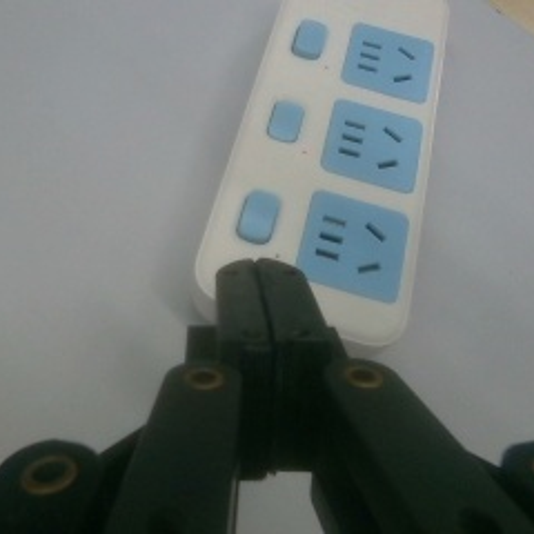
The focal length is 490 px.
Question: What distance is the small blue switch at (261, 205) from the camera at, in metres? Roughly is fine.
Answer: 0.17

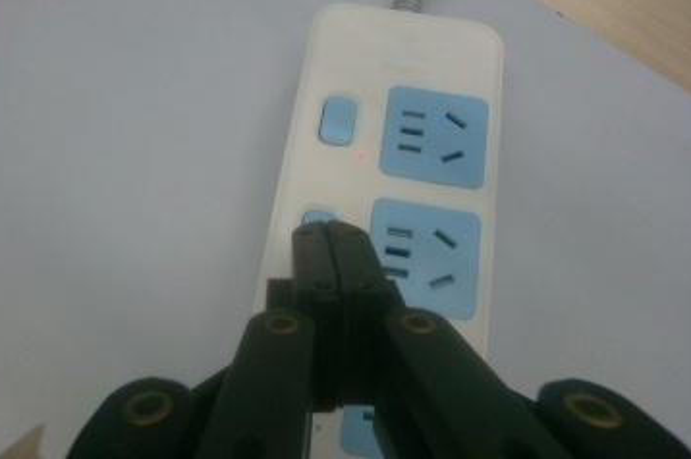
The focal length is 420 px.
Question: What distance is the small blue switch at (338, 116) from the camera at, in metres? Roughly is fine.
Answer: 0.15

